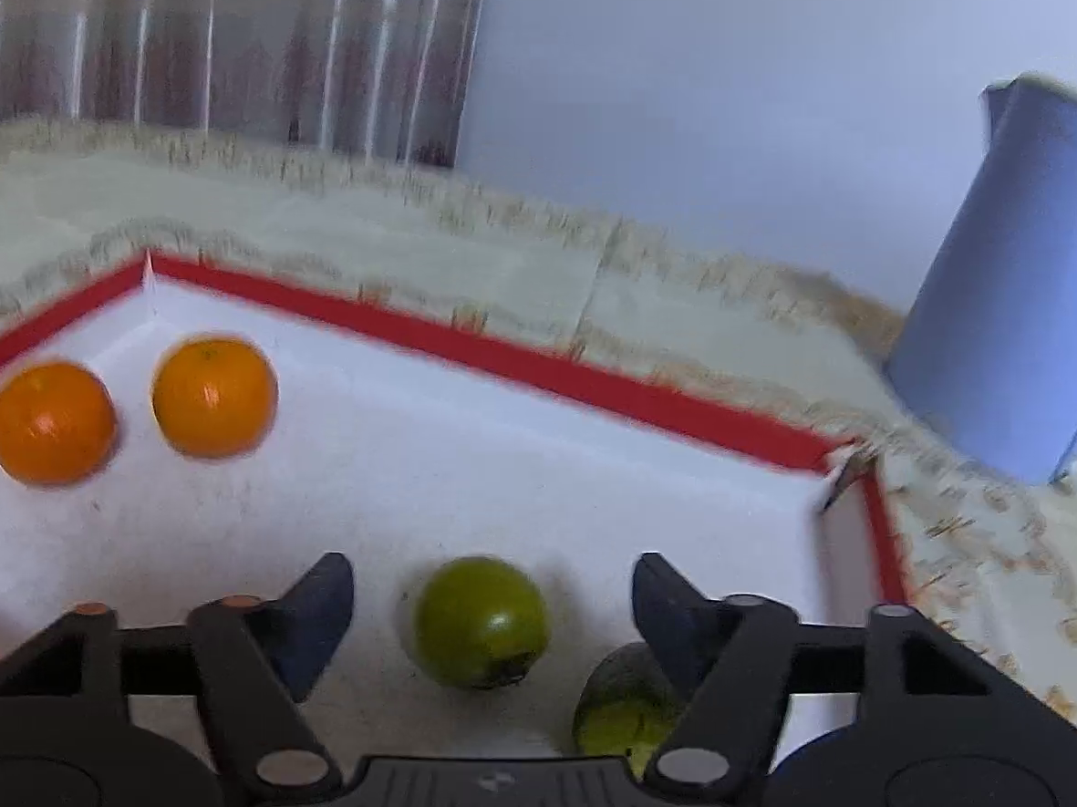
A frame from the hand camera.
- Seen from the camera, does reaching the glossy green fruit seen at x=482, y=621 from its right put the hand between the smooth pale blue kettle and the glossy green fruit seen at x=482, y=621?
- yes
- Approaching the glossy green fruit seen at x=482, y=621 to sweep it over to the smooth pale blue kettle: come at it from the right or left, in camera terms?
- left
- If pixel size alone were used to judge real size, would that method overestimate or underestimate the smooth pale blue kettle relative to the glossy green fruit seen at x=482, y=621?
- underestimate
